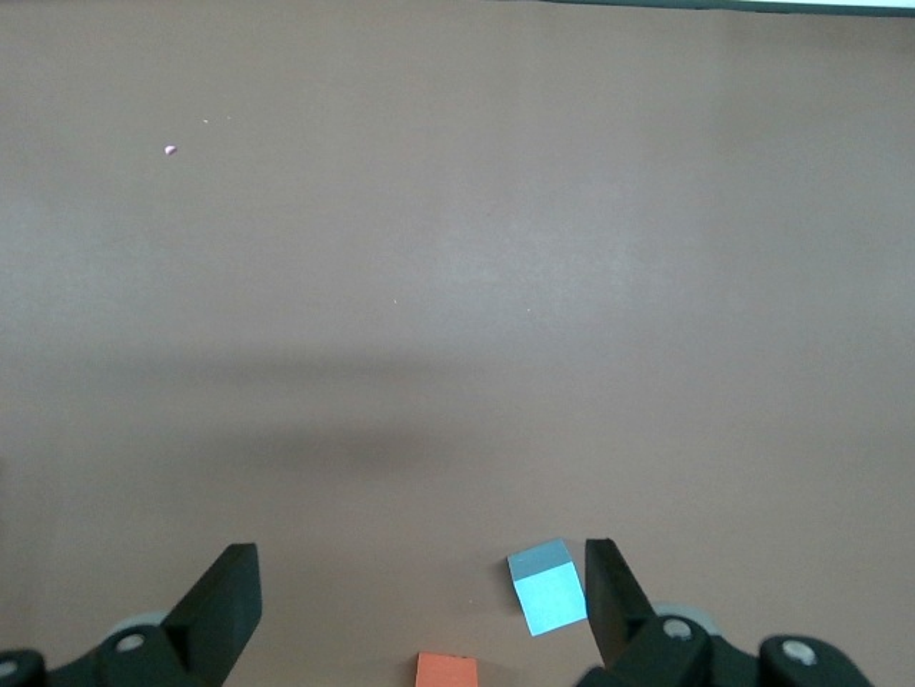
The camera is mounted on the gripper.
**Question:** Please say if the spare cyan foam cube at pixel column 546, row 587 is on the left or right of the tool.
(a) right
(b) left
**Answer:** (a)

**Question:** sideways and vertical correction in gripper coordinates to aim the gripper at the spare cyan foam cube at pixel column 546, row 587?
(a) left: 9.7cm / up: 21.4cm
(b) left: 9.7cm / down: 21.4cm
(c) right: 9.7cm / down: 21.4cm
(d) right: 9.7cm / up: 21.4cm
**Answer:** (c)

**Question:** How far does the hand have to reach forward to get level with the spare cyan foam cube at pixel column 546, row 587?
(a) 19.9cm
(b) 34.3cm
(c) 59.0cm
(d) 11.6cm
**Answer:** (b)

